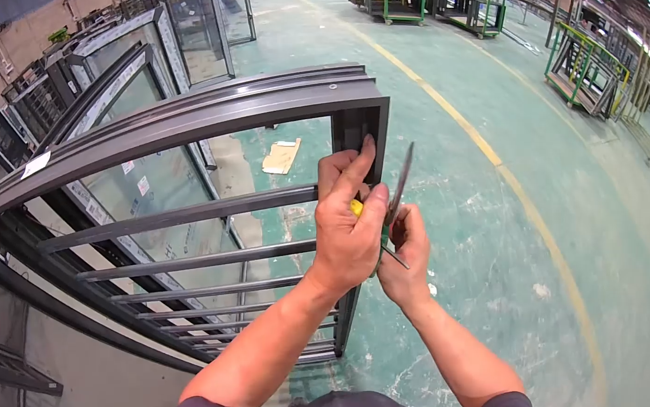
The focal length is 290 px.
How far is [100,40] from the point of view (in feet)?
3.06

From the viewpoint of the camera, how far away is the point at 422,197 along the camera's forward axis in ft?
6.35

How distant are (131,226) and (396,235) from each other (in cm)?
39.3

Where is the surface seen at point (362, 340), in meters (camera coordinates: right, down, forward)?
(0.213, 0.706, 1.372)

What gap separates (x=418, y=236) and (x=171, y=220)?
13.18 inches

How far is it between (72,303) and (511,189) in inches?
102.61

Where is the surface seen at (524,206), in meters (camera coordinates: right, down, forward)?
(1.578, -0.024, 1.851)

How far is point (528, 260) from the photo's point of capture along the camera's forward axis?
5.228 feet

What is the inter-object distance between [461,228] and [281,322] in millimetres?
1741

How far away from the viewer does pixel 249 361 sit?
28.2 centimetres

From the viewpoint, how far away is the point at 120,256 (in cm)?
53.6

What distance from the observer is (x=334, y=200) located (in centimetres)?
28.4

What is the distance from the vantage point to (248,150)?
223.3 centimetres

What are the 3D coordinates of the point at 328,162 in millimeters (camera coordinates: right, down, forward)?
(4, -47, 324)

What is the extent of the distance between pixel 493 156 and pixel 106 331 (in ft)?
8.80

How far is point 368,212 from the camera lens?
0.29 metres

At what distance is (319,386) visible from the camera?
1.20m

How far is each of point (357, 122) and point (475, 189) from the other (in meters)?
2.02
